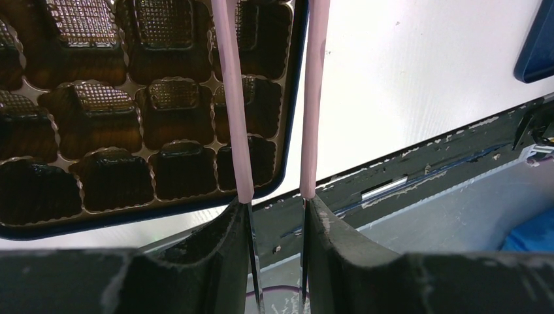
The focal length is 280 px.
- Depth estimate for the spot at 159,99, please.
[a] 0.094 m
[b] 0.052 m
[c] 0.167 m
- c
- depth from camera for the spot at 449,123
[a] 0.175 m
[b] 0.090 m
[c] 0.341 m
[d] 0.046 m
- c
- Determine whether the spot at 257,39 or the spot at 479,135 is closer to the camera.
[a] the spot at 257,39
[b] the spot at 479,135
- a
